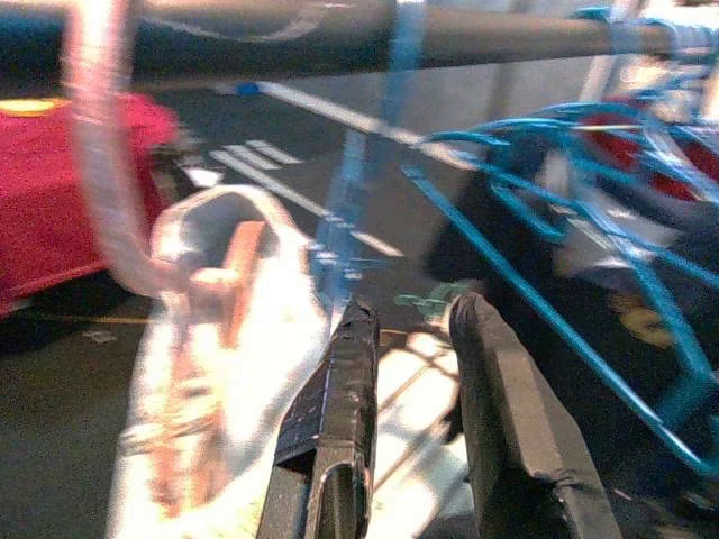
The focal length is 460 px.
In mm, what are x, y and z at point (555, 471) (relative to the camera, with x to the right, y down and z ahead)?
(27, 28, 62)

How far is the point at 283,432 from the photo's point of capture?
0.07m

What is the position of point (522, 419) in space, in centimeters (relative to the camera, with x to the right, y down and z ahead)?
(2.4, 2.3, 6.8)

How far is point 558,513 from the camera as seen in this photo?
0.194 feet

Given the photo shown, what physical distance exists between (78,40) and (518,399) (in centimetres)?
10.6

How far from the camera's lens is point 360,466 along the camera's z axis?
64mm

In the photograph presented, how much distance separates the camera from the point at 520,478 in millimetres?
63

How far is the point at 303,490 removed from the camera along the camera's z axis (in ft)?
0.21

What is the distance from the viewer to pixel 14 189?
85.1 cm

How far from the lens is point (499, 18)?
0.584 ft

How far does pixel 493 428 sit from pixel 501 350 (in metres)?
0.01

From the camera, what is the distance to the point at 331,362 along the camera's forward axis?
0.267 feet

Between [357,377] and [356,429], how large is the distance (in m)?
0.01

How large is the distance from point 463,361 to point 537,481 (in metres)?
0.03

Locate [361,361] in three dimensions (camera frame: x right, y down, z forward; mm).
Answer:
(0, 17, 83)

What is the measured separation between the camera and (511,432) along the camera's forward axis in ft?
0.22
